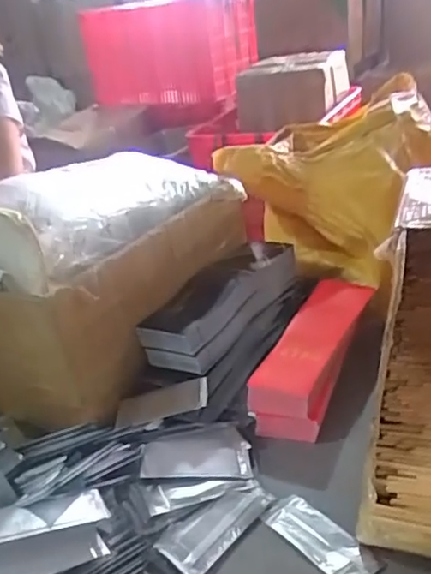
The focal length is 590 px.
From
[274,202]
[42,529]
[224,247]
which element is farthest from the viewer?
[274,202]

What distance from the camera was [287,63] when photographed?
1.947 m

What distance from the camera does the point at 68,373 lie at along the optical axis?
0.696 metres

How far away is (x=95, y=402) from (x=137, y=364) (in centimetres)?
7.0

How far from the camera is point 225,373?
2.490 feet

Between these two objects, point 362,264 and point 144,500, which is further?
point 362,264

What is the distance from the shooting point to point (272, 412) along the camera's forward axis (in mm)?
679

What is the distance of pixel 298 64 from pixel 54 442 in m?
1.633

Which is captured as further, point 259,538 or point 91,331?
point 91,331

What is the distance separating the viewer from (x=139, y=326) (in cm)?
74.1

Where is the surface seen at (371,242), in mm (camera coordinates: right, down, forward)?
(238, -66, 911)

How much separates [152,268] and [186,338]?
0.359ft

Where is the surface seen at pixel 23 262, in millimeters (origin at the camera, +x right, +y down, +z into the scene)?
(-206, -25, 651)

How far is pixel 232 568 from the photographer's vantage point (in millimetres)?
529

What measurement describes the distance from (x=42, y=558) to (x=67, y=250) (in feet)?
1.137

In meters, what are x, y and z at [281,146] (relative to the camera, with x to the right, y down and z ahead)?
(0.127, -0.266, 1.170)

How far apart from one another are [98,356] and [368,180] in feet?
1.624

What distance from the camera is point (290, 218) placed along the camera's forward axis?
3.280ft

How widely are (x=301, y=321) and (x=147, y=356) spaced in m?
0.210

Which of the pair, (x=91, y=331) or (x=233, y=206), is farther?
(x=233, y=206)

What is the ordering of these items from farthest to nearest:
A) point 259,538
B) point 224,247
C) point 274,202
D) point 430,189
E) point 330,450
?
point 274,202 > point 224,247 > point 430,189 > point 330,450 > point 259,538

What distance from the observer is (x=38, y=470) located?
1.962 ft

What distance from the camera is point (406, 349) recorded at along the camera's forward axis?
0.687 m
